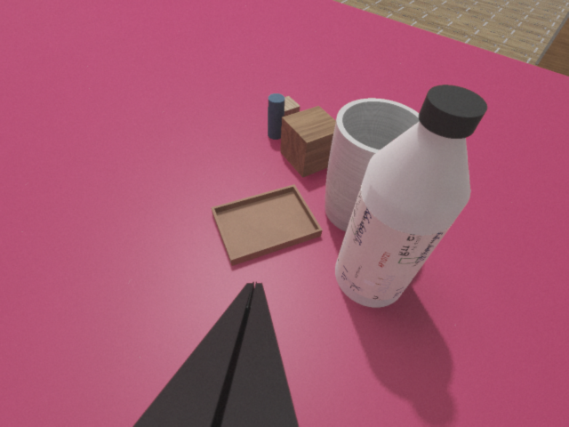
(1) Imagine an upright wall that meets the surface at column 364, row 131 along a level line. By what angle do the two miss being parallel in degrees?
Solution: around 1°
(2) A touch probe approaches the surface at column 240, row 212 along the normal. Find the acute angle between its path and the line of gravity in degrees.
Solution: around 1°
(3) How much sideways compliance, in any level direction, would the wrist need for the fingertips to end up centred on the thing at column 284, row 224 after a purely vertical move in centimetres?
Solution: around 14 centimeters
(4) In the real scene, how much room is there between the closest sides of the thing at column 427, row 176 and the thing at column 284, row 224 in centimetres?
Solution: around 3 centimeters
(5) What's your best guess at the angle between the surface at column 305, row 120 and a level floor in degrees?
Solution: around 0°
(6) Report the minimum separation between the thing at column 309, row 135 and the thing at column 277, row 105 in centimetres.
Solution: around 2 centimeters
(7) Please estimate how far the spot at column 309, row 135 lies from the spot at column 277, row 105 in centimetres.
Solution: around 7 centimeters
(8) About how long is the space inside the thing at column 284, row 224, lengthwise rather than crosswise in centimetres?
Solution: around 9 centimeters
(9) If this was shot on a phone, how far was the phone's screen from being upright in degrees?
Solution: around 51°
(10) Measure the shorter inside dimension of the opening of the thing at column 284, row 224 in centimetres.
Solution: around 6 centimeters
